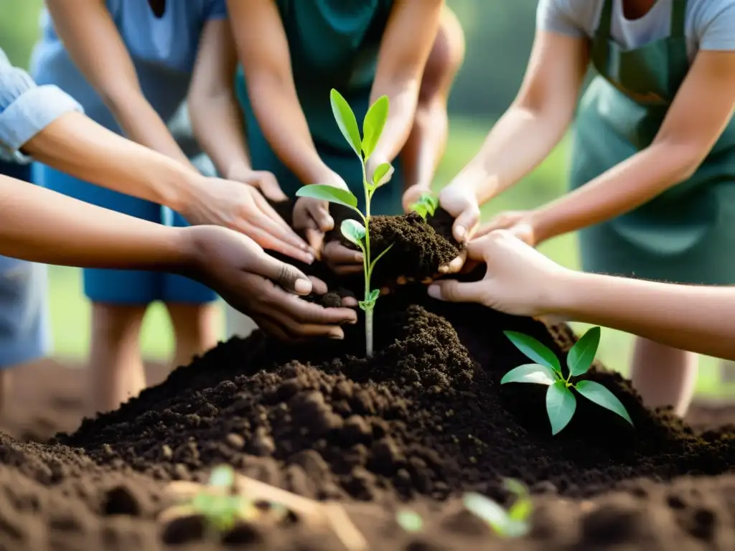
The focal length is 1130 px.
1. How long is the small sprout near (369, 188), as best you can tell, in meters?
0.233 meters
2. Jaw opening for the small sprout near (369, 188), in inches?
3.2 inches
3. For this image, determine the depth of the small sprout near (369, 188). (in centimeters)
100.9 centimeters
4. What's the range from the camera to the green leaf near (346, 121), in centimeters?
98.1 centimeters
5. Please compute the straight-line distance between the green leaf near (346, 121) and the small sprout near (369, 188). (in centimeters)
6.6 centimeters
